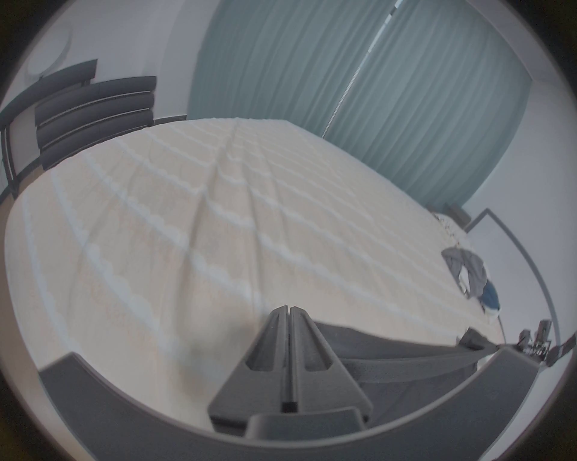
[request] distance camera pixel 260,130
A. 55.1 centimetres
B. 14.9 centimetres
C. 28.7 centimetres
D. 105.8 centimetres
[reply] A.
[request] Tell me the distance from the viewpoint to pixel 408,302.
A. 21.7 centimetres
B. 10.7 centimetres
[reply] A.
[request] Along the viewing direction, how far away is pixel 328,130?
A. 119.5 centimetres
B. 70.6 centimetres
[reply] A.
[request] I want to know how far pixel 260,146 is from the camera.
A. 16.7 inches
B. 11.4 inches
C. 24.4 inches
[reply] A.
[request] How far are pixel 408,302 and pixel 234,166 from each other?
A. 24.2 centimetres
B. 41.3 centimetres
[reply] B.
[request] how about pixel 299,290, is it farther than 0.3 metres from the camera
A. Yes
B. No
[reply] B.
